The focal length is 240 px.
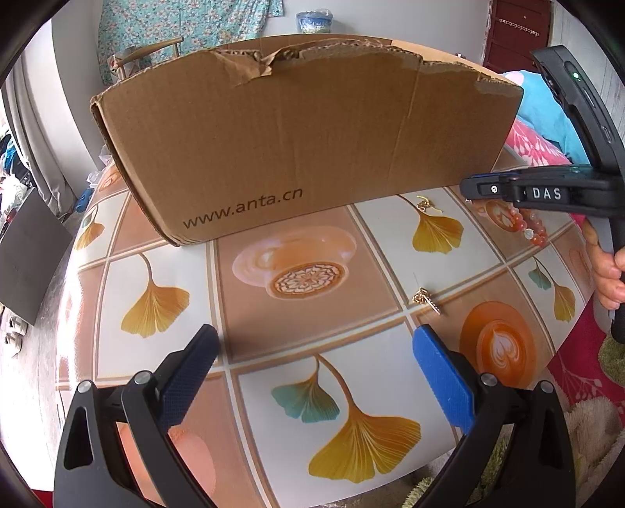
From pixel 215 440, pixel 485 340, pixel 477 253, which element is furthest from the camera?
pixel 477 253

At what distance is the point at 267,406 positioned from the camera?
0.09 metres

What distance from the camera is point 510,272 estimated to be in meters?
0.13

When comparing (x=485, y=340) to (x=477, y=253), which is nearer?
(x=485, y=340)

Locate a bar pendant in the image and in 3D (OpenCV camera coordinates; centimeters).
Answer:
(427, 301), at (6.4, 2.1, 12.2)

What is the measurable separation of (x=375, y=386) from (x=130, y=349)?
13.6cm

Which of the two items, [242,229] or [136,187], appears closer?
[136,187]

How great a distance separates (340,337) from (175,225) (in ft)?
0.37

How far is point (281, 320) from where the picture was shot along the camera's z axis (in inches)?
4.67

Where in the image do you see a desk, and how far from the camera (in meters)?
(296, 312), 0.121 meters

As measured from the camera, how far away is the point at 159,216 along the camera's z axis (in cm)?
11.7

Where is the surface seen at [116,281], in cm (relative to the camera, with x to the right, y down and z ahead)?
(-14.0, 1.3, 12.9)

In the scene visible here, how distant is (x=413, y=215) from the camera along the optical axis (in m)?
0.16

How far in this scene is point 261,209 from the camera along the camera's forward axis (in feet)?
0.46

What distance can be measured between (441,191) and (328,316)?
0.14 m

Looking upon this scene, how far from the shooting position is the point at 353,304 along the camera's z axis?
123 millimetres

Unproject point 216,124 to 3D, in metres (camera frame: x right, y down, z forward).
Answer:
(-0.043, -0.062, 0.088)

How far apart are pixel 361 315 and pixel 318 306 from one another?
0.076 feet

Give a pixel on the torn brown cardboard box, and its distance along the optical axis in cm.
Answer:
(305, 144), 11.3 cm

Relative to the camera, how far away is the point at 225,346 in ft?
0.36
